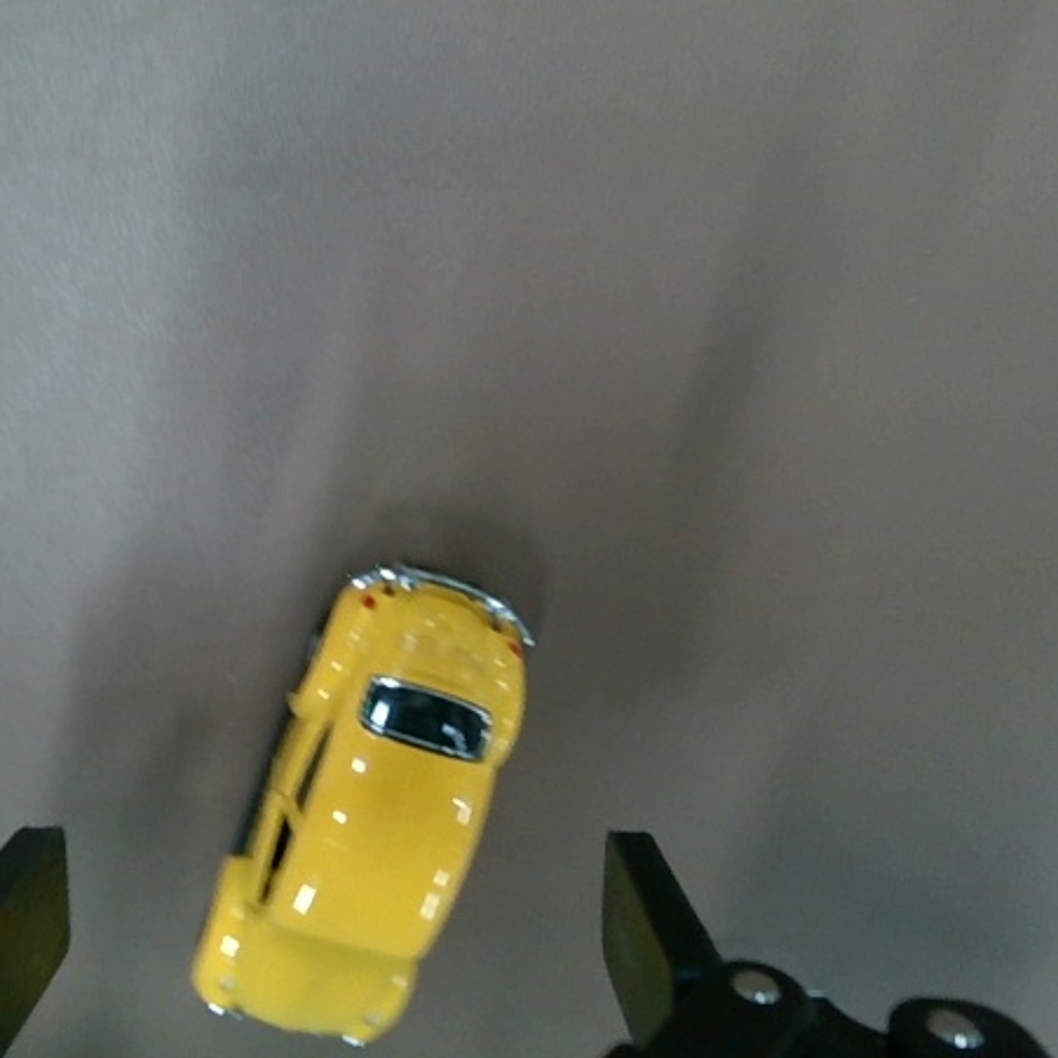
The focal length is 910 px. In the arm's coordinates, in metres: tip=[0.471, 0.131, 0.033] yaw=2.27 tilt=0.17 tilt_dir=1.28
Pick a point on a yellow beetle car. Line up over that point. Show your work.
Yellow beetle car: at (346, 871)
Going straight down, the gripper lands at: (337, 813)
Error right in the picture ≈ 0.001 m
Error up in the picture ≈ -0.013 m
Picture right, in the arm's axes = (cos(yaw), sin(yaw)) = (cos(2.27), sin(2.27)) = (-0.644, 0.765)
Picture up, in the arm's axes = (-sin(yaw), cos(yaw)) = (-0.765, -0.644)
Move = error right × picture right + error up × picture up = 0.001 × (-0.644, 0.765) + (-0.013) × (-0.765, -0.644) = (0.009, 0.009) m
Goal = tip + move = (0.471, 0.131) + (0.009, 0.009) = (0.480, 0.140) m
Distance to move = √(0.009² + 0.009²) = 0.013 m
Lined up to begin with (within 0.02 m)? 0.013 < 0.02, so yes
